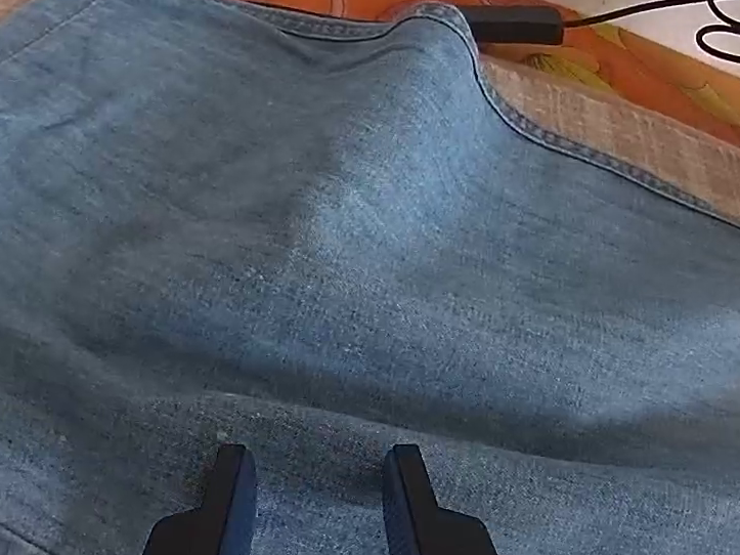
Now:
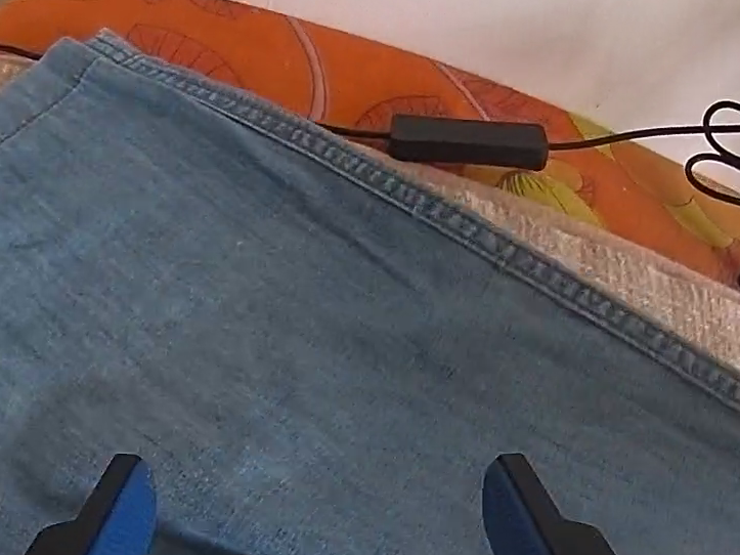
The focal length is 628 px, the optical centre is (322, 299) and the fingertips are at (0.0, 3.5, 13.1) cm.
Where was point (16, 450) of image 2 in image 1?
[57, 302]
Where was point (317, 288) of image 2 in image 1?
[356, 138]
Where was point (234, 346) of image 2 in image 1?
[278, 187]
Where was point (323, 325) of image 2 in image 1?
[365, 168]
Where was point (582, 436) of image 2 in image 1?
[637, 270]
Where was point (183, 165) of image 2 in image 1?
[208, 48]
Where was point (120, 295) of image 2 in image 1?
[157, 153]
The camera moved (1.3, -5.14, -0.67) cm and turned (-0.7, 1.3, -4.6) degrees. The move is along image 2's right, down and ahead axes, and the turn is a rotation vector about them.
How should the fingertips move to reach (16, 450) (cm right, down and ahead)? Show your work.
In image 1: (57, 302)
Lens distortion: too large to triangulate
Estimated depth ≈ 16.2 cm
Right of the camera ≈ -8.8 cm
Down from the camera ≈ 4.3 cm
Offset = (right, down, depth) - fingertips = (-8.8, 4.3, 16.2) - (0.0, 3.5, 13.1) = (-8.8, 0.8, 3.1) cm
Between the fingers? no
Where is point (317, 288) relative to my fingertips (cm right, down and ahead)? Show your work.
In image 1: (356, 138)
Lens distortion: small
Without the rotation = (356, 138) rotated by (0.7, -1.3, 4.6) degrees = (355, 133)
Disparity in y = 133 - 288 = -155 px
Pixels from centre = 133 - 299 = -166 px
Depth = (focal length × move down - pixels from centre × move ahead) / disparity = (628 × (-5.14) - (-166) × (-0.67)) / (-155) = (-3227.92 - 111.22) / (-155) = -3339.14 / (-155) = 21.5 cm
Right of the camera = (x - centre x) × depth / focal length = (317 - 322) × 21.5 / 628 = -0.2 cm
Down from the camera = (y - centre y) × depth / focal length = (288 - 299) × 21.5 / 628 = -0.4 cm
Offset = (right, down, depth) - fingertips = (-0.2, -0.4, 21.5) - (0.0, 3.5, 13.1) = (-0.2, -3.9, 8.4) cm
Between the fingers? no
